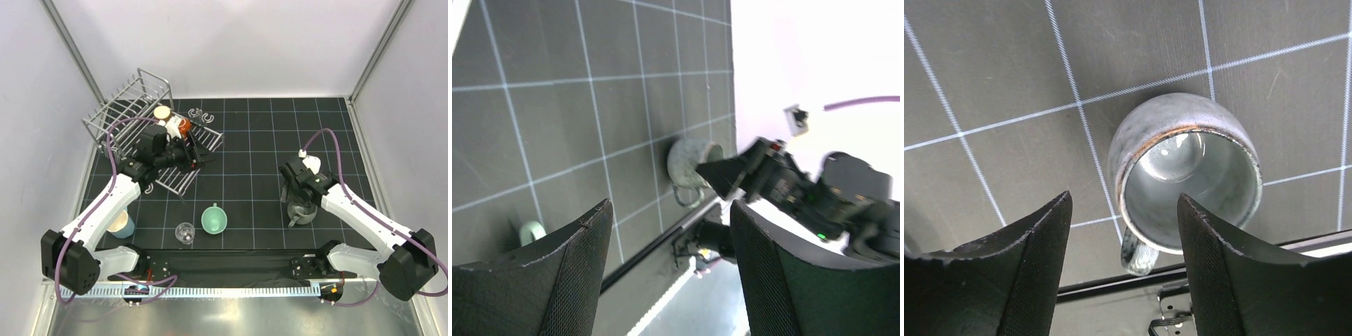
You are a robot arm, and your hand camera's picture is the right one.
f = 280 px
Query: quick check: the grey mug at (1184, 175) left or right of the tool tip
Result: Right
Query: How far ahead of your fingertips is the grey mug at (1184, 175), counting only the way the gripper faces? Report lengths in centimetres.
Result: 7 centimetres
